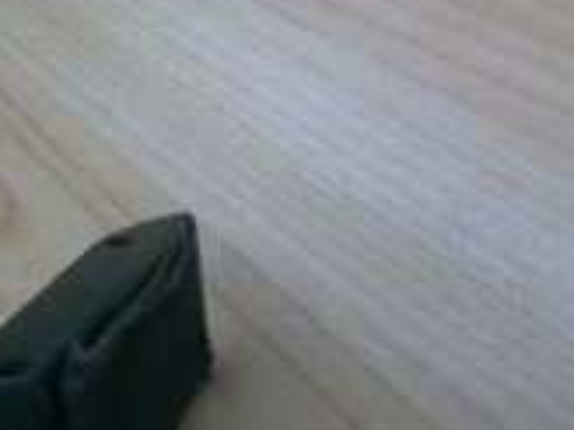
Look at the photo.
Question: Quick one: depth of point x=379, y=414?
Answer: about 0.10 m

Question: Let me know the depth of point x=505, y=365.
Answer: about 0.10 m

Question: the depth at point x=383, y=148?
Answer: about 0.12 m

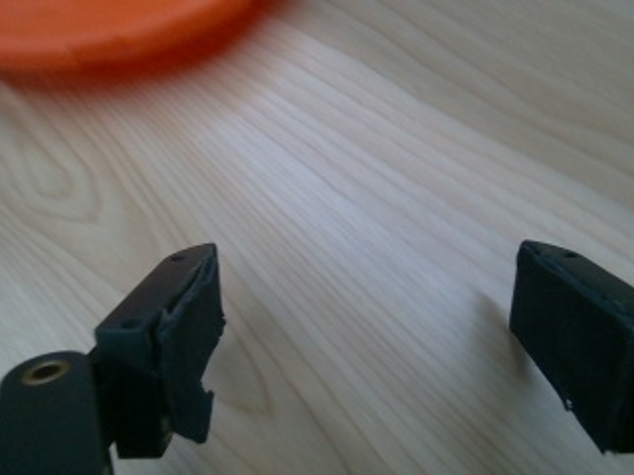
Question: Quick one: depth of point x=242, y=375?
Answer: about 0.11 m

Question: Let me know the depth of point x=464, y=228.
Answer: about 0.12 m

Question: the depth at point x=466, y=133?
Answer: about 0.13 m

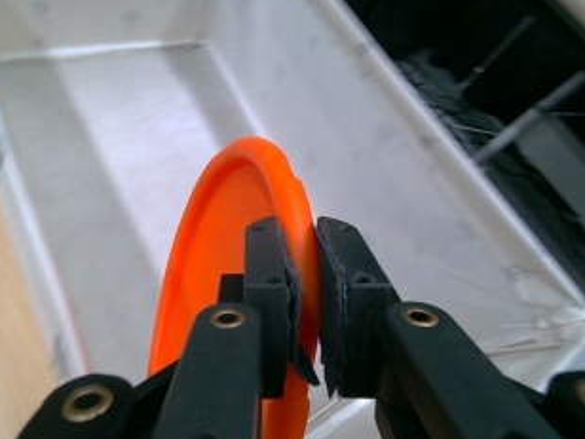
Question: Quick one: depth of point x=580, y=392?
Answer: about 0.06 m

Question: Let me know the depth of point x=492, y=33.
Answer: about 1.72 m

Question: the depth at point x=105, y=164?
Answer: about 0.39 m

